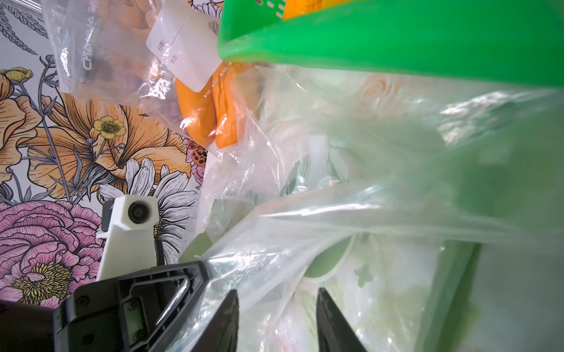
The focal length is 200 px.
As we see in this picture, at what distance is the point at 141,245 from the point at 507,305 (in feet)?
0.847

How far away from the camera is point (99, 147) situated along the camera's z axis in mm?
518

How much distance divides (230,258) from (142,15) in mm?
258

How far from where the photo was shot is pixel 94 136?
51.5 cm

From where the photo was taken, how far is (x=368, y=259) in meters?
0.133

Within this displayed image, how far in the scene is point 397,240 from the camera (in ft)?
0.391

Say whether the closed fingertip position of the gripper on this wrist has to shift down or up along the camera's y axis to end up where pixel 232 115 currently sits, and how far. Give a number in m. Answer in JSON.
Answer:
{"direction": "up", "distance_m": 0.149}

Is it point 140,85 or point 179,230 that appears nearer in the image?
point 140,85

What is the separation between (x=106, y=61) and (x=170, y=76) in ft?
0.219

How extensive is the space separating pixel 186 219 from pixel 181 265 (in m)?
0.511

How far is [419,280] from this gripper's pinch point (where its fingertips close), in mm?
78

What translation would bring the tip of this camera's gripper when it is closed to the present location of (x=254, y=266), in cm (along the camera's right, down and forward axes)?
(-1.7, 0.6, 4.9)

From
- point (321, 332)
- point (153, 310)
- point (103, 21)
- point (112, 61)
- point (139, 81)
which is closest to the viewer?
point (321, 332)

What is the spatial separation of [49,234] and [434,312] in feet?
2.323

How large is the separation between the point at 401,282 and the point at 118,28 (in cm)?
33.7

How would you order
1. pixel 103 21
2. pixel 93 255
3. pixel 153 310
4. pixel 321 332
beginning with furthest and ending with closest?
pixel 93 255, pixel 103 21, pixel 153 310, pixel 321 332

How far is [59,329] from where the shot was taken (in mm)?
137

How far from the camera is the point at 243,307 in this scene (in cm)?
14.5

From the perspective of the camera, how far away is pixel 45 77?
0.473 m

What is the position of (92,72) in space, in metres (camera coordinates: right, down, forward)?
(-0.207, -0.117, 0.221)

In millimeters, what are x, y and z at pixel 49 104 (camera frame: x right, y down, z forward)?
(-546, -180, 474)

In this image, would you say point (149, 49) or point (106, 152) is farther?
point (106, 152)

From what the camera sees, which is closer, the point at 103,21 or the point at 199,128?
the point at 103,21

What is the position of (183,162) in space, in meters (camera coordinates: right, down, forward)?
(-0.295, -0.064, 0.625)

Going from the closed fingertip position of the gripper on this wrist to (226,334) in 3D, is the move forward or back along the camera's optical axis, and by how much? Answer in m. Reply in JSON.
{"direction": "back", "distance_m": 0.025}

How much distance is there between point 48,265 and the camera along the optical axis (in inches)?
17.85

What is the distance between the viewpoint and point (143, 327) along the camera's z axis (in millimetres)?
152
